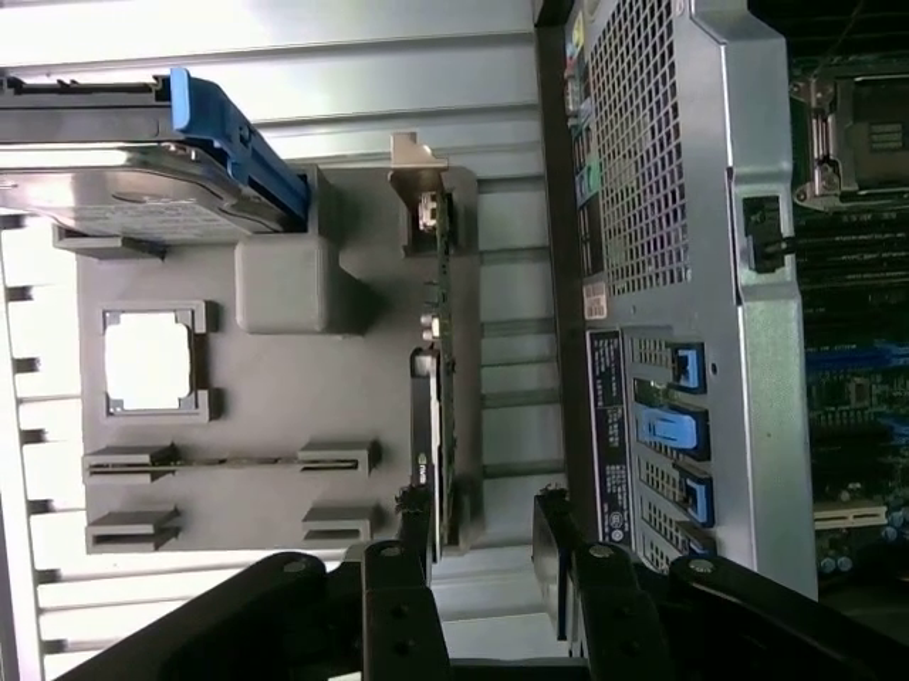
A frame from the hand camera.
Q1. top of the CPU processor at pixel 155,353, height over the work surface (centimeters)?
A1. 2.1 cm

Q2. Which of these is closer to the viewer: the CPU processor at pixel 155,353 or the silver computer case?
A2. the silver computer case

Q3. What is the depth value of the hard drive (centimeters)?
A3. 16.2 cm

